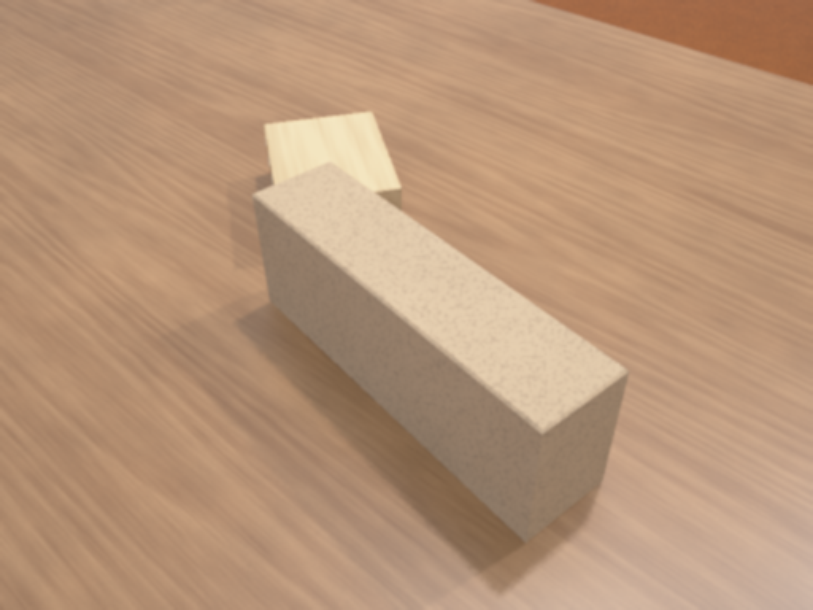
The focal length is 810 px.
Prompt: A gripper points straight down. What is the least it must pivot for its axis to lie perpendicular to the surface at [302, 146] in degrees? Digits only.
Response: 0

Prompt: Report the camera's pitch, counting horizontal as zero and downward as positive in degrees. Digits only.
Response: 42

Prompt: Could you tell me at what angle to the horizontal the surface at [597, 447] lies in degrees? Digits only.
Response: 90

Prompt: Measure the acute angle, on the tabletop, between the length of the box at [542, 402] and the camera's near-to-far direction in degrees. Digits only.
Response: 39

